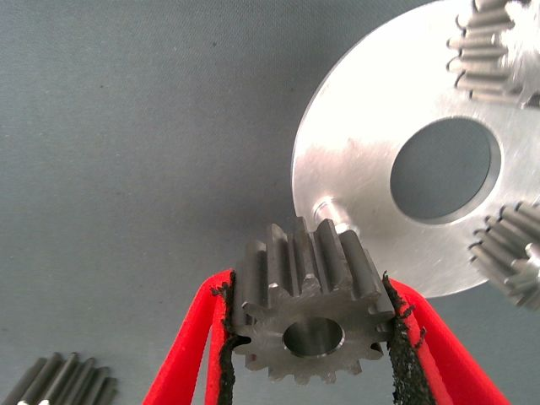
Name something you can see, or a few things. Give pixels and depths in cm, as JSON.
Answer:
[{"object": "smaller gear", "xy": [312, 312], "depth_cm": 7.7}, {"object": "bare peg", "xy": [325, 207], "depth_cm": 15.1}]

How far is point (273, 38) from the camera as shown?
0.131 meters

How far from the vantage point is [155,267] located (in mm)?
170

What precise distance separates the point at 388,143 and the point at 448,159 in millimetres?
34

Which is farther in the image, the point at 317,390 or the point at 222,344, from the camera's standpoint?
the point at 317,390

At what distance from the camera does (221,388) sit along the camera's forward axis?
6.7 centimetres

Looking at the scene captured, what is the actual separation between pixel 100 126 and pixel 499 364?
27.2cm

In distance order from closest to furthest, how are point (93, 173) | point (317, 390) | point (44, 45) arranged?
point (44, 45) → point (93, 173) → point (317, 390)

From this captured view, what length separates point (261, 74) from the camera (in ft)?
0.445

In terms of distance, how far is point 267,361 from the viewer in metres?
0.086

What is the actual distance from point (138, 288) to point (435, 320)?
0.149 metres

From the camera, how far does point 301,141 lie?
0.142 meters

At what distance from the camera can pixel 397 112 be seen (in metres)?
0.138

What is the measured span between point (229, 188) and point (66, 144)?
0.073 metres

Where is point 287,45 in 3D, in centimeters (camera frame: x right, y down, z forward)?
(0.5, -6.5, 13.2)

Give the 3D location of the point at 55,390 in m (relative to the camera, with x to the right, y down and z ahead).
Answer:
(-0.115, 0.096, 0.171)

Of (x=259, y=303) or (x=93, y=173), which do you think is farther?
(x=93, y=173)

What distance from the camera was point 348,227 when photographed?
145mm
